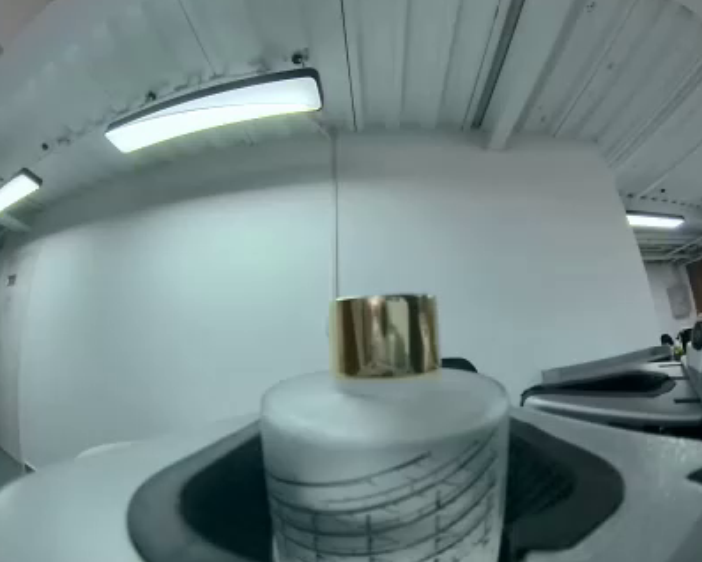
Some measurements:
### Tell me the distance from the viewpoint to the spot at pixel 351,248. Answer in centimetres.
Around 137.6 cm.

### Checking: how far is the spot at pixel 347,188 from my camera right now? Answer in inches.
Around 58.9 in.

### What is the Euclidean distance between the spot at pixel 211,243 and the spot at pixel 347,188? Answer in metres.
Around 0.844 m.

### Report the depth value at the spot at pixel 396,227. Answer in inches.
Around 54.7 in.

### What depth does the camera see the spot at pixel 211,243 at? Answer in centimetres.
Around 147.2 cm.

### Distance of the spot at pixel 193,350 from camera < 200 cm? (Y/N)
Y.

